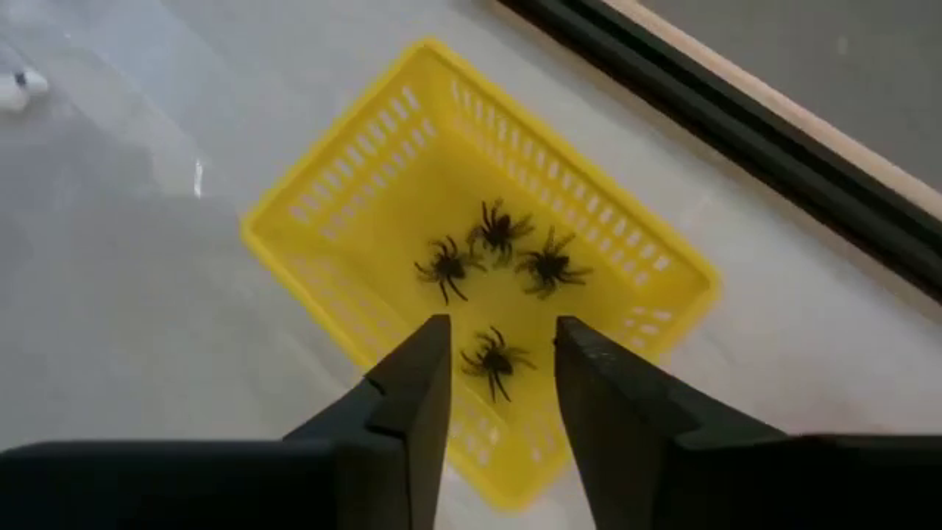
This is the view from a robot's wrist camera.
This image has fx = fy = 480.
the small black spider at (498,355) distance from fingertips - 11.3 cm
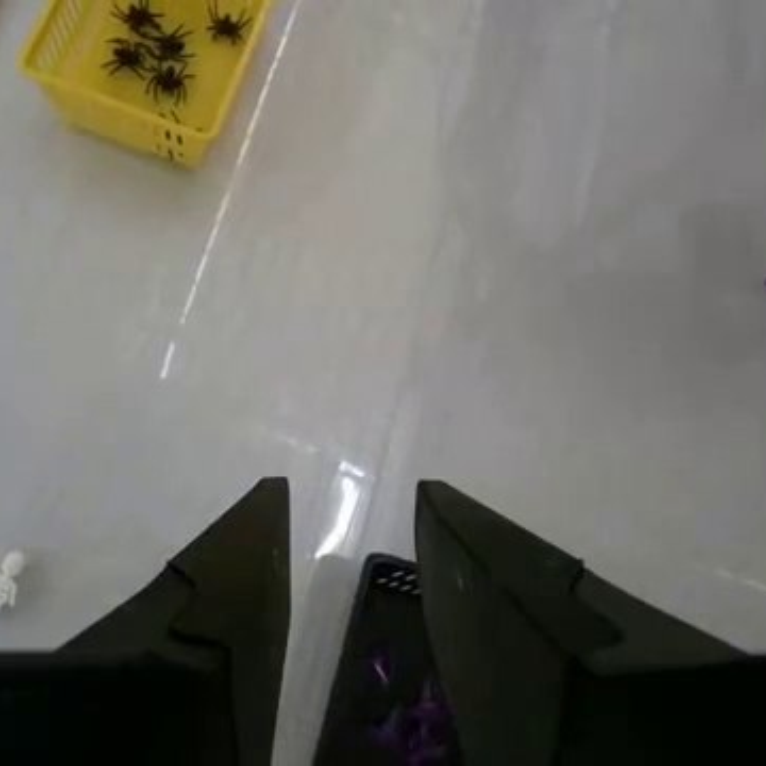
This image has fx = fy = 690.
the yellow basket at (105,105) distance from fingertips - 33.9 cm
